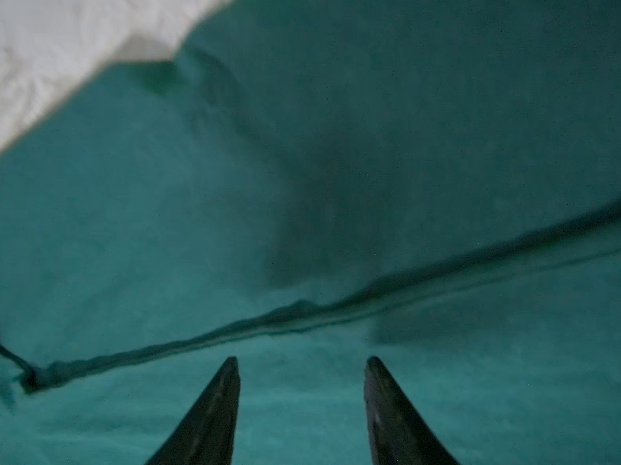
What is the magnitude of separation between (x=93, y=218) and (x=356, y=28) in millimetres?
140

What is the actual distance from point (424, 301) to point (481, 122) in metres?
0.06

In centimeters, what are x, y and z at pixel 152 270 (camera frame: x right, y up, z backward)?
(-7.8, -1.8, -12.8)

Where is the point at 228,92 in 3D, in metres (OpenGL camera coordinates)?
(-0.030, 0.048, -0.097)

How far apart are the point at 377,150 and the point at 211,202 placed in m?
0.07

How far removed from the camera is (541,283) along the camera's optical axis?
95 mm

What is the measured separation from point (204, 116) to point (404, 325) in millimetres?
112

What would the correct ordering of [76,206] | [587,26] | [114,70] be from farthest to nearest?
1. [76,206]
2. [114,70]
3. [587,26]

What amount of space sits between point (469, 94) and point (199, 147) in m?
0.10

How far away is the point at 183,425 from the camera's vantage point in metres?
0.07

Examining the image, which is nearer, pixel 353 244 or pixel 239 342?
pixel 353 244

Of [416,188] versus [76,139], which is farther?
[76,139]

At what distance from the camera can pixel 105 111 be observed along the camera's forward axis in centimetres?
10.8

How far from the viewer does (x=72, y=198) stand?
126 millimetres

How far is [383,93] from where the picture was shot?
0.09 m

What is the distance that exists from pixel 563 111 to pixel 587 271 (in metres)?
0.05

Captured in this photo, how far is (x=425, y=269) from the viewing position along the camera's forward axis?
0.338 ft

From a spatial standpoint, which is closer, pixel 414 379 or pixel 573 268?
pixel 573 268

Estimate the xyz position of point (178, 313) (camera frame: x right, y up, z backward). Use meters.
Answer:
(-0.067, -0.038, -0.134)

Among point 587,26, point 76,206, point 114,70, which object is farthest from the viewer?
point 76,206

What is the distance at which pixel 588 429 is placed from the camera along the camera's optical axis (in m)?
0.10

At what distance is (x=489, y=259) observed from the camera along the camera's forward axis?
97mm

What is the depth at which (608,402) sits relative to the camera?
3.97 inches
